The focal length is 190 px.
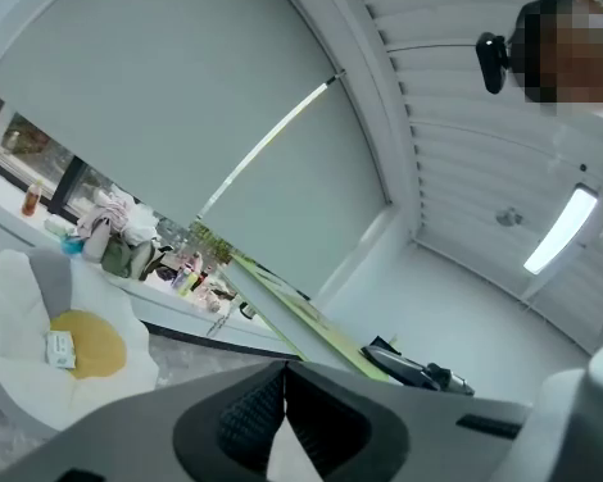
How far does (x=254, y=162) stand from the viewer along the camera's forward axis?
135.3cm

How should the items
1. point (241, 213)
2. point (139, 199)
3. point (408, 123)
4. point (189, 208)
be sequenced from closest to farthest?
point (139, 199)
point (189, 208)
point (241, 213)
point (408, 123)

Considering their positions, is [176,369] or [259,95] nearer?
[176,369]

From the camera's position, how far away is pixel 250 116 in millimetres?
1205

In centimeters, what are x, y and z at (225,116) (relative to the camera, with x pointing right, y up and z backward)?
(-47.1, 82.5, -110.7)

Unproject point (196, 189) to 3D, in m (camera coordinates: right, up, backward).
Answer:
(-0.678, 0.359, -1.165)

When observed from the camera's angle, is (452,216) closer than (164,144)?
No

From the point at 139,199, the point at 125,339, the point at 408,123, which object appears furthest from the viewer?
the point at 408,123

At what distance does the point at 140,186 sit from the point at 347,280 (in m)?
2.30

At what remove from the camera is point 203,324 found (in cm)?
132.6

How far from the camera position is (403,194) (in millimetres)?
2430

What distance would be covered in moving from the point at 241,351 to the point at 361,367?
6.496ft

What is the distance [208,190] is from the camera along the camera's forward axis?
1.22 meters

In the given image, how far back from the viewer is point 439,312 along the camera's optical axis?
2.48m

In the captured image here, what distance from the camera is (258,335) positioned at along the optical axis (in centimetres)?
178.2

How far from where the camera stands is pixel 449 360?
2051mm

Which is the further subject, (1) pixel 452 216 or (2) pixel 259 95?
(1) pixel 452 216

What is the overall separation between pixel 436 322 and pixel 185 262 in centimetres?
331.9

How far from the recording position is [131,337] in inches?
27.44

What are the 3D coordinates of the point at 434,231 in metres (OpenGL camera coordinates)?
(2.247, 0.212, -2.999)

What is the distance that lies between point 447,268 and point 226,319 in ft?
10.83

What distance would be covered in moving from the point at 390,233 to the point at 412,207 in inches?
19.16

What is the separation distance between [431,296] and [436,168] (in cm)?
184.7
